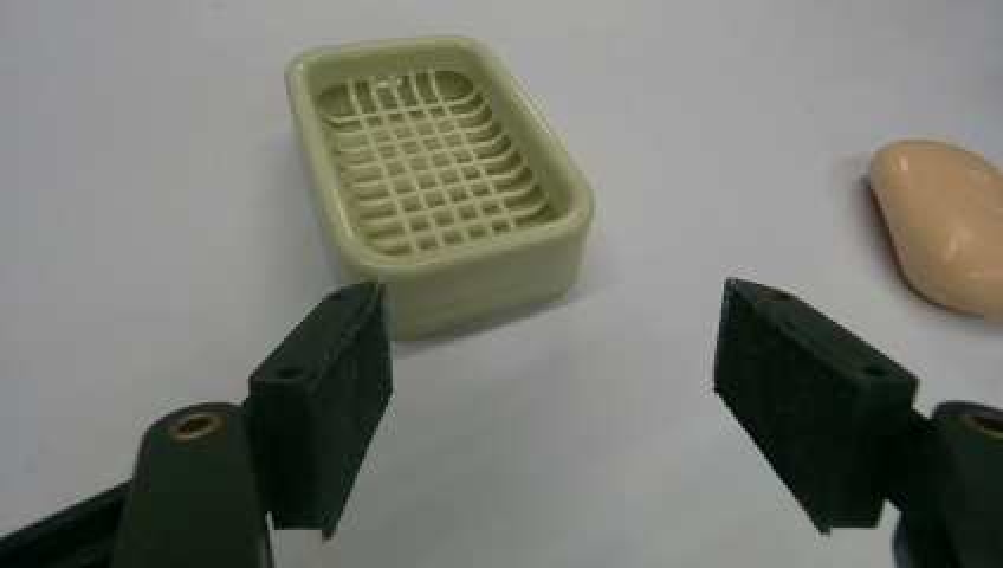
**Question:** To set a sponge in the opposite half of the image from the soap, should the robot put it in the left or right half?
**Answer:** left

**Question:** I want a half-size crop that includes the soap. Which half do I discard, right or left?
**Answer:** left

